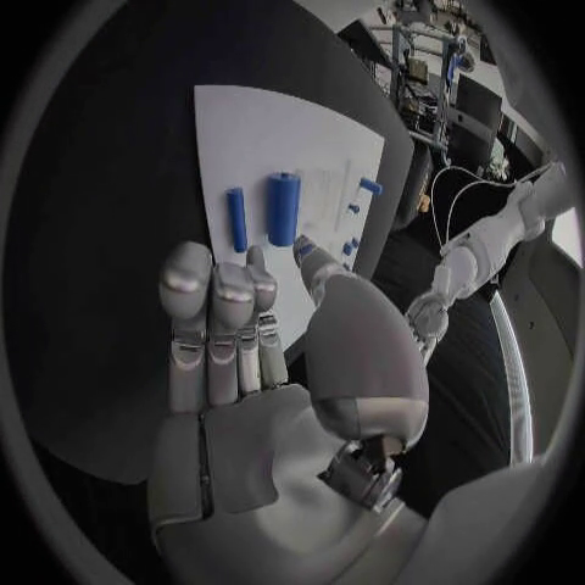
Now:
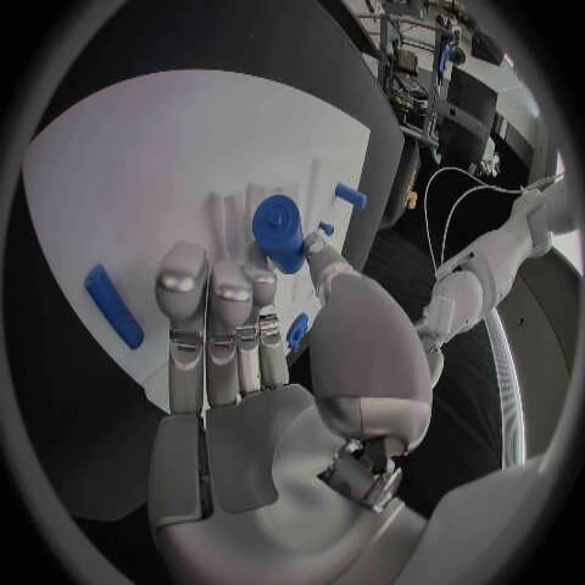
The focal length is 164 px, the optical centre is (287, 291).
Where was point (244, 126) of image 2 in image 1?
[315, 133]
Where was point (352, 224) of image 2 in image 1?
[372, 211]
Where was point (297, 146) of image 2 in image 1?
[339, 149]
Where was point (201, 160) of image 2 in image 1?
[294, 147]
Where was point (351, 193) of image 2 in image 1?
[371, 183]
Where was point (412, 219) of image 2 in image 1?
[424, 223]
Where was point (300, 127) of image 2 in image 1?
[341, 137]
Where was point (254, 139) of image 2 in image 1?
[318, 141]
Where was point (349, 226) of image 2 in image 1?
[369, 211]
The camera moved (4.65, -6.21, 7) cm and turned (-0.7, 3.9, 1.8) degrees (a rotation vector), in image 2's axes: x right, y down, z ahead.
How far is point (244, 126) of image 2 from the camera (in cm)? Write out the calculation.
In image 1: (315, 133)
Lens distortion: too large to triangulate
Depth by eye ~ 8.8 cm
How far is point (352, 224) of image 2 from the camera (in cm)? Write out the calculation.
In image 1: (372, 211)
Lens distortion: too large to triangulate
Depth by eye ~ 34.0 cm
